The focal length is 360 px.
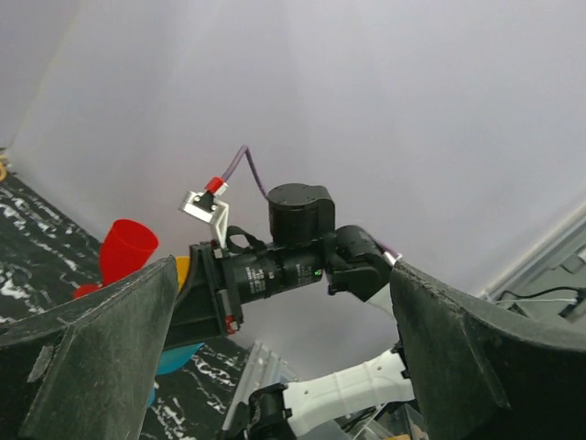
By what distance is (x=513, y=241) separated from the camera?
729mm

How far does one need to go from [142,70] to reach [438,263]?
73.5 cm

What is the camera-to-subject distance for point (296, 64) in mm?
672

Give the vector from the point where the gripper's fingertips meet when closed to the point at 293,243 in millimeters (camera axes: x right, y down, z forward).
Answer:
(10, 4, 242)

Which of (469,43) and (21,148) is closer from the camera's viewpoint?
(469,43)

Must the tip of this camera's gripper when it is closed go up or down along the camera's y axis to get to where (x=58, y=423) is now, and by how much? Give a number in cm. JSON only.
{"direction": "down", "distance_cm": 2.3}

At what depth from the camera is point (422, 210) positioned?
729 millimetres

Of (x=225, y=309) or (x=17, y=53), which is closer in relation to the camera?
(x=225, y=309)

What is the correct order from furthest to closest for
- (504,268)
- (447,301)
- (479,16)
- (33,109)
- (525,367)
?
1. (33,109)
2. (504,268)
3. (479,16)
4. (447,301)
5. (525,367)

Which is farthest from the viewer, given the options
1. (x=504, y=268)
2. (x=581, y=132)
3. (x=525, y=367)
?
(x=504, y=268)

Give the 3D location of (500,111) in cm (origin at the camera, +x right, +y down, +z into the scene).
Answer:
(39.6, -20.5, 65.7)

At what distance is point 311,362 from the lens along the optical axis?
0.873m

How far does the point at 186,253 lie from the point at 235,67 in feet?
1.367

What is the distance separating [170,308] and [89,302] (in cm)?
4.8

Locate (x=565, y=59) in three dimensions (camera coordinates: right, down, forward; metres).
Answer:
(0.489, -0.286, 0.622)

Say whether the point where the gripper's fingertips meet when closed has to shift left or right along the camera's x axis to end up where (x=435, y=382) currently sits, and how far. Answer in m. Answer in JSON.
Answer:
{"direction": "right", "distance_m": 0.045}

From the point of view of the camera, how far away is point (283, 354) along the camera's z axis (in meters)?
0.876

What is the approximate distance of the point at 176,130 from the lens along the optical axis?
2.447ft

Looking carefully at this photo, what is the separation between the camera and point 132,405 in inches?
4.17

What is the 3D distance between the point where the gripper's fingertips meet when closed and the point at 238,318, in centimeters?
24.6

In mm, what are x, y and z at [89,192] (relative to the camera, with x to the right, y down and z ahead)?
(-454, -68, 820)

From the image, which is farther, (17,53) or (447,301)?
(17,53)

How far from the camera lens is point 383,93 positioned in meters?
0.669

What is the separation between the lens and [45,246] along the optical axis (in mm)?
685

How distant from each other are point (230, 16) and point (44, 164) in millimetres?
550

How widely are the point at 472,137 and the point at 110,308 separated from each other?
729 mm

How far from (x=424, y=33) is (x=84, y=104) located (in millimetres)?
704
